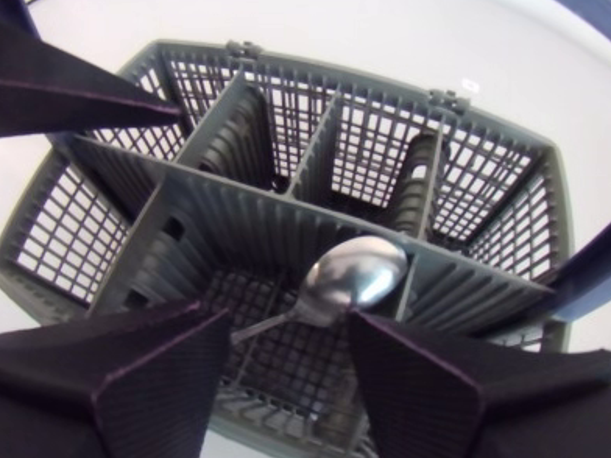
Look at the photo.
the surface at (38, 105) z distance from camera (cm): 7
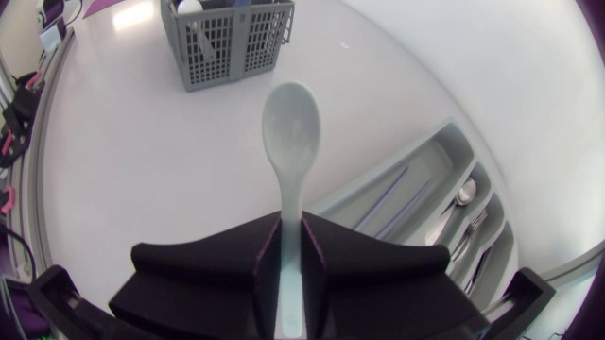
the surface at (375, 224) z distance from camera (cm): 23
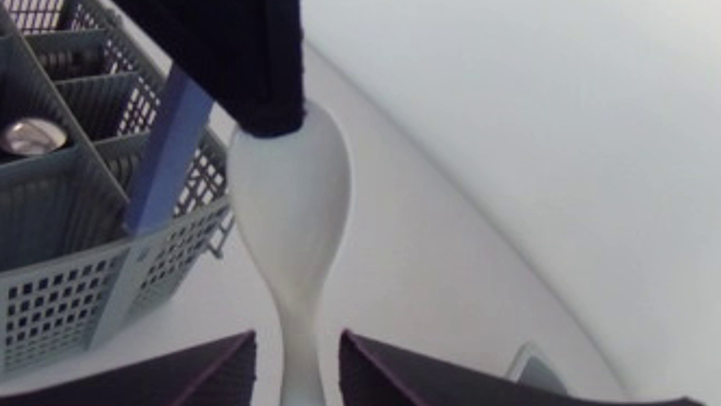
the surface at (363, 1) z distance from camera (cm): 70
